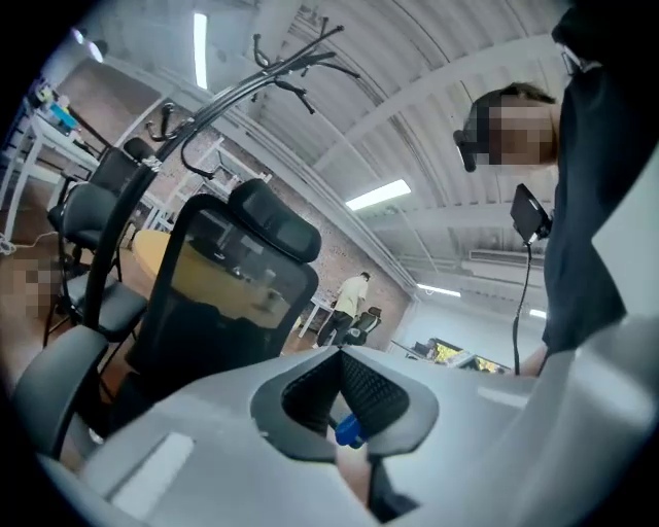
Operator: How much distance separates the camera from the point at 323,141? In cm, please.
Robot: 209.6 cm.
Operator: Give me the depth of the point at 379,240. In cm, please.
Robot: 355.7 cm.
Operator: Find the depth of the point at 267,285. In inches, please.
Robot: 18.9 in.
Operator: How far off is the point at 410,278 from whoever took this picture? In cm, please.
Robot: 419.6 cm.
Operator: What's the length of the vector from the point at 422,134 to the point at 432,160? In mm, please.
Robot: 361 mm.
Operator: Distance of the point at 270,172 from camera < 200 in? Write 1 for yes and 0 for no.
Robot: 1
